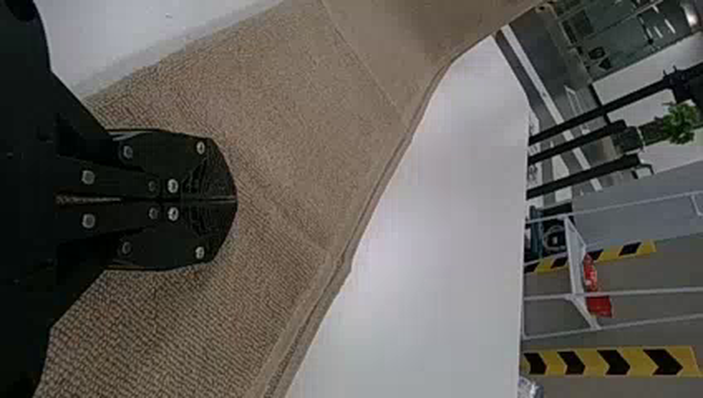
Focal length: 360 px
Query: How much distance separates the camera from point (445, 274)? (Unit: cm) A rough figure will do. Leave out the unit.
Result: 36
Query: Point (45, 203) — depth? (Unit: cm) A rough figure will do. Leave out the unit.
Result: 10
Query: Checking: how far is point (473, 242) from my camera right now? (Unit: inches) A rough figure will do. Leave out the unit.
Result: 17
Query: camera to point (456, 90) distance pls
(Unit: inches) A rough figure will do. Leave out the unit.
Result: 21
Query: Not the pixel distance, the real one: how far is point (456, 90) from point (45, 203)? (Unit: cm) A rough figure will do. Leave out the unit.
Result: 53
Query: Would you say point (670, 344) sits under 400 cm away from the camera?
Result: yes
